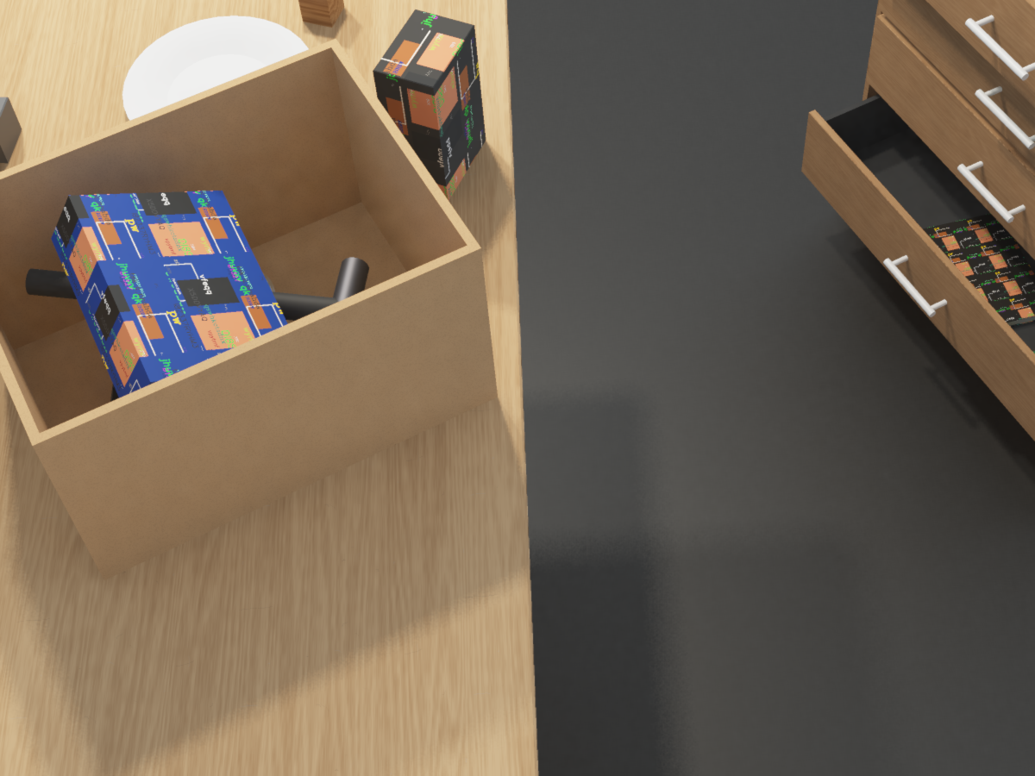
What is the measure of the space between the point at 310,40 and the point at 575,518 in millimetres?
946

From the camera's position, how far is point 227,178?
1.606 m

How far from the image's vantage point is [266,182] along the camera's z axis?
5.363 ft

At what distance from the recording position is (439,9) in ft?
6.211

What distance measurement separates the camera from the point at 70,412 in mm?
1586

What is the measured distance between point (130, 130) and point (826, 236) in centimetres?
159.6

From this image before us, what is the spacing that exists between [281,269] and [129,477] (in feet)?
1.175

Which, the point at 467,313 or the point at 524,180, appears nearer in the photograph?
the point at 467,313

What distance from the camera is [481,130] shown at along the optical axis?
68.79 inches

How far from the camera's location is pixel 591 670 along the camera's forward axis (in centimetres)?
238.4

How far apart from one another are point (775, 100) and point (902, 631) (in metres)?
1.090

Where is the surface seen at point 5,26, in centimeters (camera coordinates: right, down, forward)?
(-59.6, -42.1, 191.7)

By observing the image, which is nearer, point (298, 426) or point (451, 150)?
point (298, 426)

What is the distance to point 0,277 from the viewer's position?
1556mm

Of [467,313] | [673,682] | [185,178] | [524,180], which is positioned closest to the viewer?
[467,313]

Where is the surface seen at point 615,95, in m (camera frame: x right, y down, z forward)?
(0.182, -0.544, 3.056)

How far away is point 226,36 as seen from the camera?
6.132ft

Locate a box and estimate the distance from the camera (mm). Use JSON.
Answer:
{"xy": [435, 94], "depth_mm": 1597}
